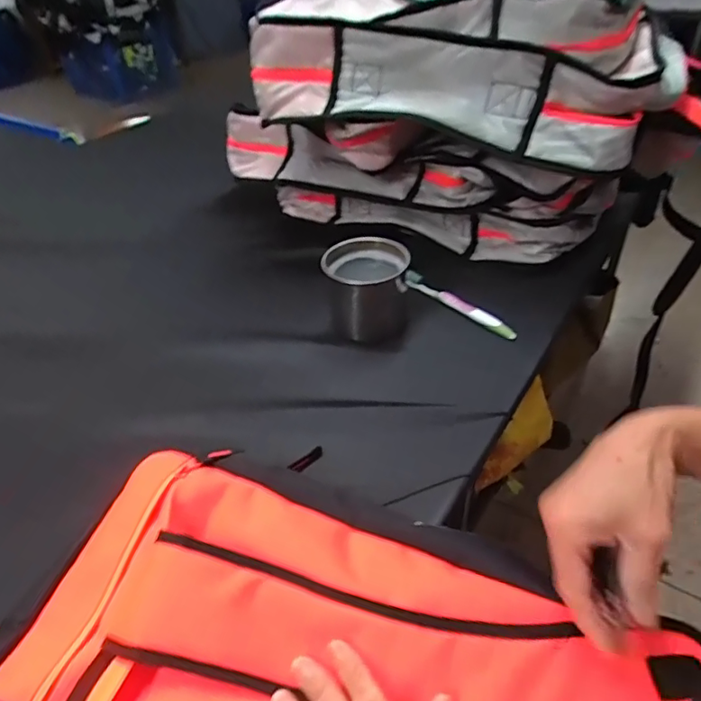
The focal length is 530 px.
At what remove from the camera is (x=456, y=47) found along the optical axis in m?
0.618

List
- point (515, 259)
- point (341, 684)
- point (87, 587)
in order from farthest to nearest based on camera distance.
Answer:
point (515, 259)
point (87, 587)
point (341, 684)

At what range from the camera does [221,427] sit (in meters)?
0.554

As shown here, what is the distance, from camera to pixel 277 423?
1.820 ft

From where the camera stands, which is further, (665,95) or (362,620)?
(665,95)

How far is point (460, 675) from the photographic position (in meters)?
0.352

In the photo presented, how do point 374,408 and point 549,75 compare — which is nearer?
point 374,408

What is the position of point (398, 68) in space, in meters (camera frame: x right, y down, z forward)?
(0.061, -0.355, 0.664)

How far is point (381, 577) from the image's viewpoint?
39.3cm

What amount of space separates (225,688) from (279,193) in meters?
0.732

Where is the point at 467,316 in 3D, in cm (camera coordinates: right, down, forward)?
(15.0, -4.3, 67.7)

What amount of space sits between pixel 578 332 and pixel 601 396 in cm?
57.1

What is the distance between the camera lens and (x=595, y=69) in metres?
0.645

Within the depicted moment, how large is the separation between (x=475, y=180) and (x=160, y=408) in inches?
19.54

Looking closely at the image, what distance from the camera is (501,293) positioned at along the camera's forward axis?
72.5cm

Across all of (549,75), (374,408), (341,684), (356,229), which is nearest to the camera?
(341,684)

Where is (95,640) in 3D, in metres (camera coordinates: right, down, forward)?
(-0.177, 0.202, 0.368)

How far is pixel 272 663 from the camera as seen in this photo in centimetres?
35.9

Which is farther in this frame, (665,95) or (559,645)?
(665,95)

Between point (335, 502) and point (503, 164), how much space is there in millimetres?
482

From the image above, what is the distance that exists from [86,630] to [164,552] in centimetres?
7.7

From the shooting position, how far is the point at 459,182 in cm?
71.0

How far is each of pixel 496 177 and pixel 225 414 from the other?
0.472 m
